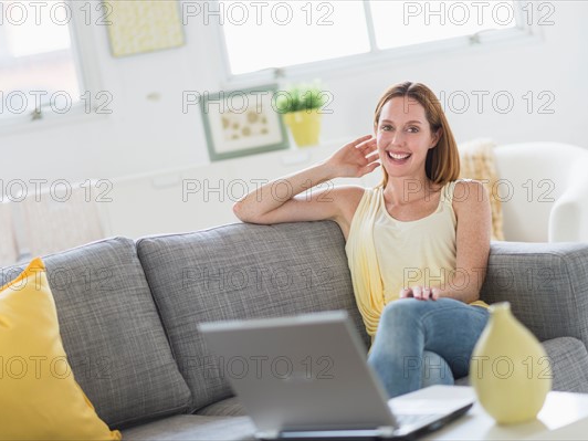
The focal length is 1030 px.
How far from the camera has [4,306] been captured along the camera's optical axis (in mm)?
2252

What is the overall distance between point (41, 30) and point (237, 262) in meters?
2.57

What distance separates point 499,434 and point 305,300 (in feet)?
3.62

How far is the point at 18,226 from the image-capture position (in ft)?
15.0

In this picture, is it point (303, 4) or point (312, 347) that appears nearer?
point (312, 347)

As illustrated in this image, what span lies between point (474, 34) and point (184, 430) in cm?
332

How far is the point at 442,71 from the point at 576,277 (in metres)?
2.59

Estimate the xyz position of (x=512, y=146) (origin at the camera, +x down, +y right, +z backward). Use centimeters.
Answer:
(-30, 90, -426)

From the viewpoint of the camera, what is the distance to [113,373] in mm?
2422

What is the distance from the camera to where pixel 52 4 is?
484 cm

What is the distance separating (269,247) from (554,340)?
783 millimetres

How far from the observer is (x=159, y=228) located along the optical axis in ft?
14.5

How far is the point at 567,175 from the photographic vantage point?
3874 millimetres

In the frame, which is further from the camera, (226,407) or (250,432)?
(226,407)

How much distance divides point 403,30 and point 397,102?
2388mm

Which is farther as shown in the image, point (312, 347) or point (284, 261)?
point (284, 261)

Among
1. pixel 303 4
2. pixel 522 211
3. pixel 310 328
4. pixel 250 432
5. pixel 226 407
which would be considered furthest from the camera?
pixel 303 4

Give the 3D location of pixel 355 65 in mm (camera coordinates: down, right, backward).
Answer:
(-753, 298, -5028)

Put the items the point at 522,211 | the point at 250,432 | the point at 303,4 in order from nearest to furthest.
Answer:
the point at 250,432 → the point at 522,211 → the point at 303,4

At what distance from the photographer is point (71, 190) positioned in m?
4.37

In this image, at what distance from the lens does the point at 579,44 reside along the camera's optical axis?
16.7 ft

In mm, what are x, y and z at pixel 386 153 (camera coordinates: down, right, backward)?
(-184, 252, -2827)

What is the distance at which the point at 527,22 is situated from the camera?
5.09 meters
